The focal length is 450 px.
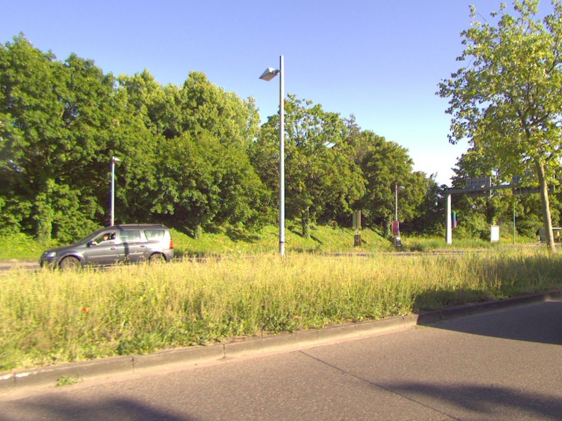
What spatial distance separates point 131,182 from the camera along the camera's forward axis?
3226cm

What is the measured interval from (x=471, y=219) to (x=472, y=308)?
57609mm

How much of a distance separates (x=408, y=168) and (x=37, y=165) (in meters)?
35.6

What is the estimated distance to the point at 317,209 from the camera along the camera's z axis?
153ft

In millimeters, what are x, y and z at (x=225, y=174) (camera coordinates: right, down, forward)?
(-4062, -2518, 32929)

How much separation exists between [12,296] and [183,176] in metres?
26.6

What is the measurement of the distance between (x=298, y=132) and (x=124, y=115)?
17.8 m

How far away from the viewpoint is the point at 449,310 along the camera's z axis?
23.7ft

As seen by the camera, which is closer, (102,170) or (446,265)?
(446,265)

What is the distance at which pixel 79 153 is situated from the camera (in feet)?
91.8

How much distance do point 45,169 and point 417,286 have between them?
2894 centimetres

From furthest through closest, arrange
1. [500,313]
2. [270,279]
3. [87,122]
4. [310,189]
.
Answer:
1. [310,189]
2. [87,122]
3. [500,313]
4. [270,279]

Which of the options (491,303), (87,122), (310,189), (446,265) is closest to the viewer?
(491,303)

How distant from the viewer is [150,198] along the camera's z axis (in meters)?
32.3

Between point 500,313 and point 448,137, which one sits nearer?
point 500,313

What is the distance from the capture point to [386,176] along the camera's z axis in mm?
45289

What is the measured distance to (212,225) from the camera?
3821 centimetres

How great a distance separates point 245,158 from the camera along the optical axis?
110 feet

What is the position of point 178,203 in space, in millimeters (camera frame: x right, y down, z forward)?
(-8441, -535, 37098)

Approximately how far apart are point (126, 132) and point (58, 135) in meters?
4.02

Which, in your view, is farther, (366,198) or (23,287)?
(366,198)

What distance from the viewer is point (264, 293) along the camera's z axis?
6.64m

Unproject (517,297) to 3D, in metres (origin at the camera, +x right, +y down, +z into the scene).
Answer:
(4.66, 1.65, 8.65)
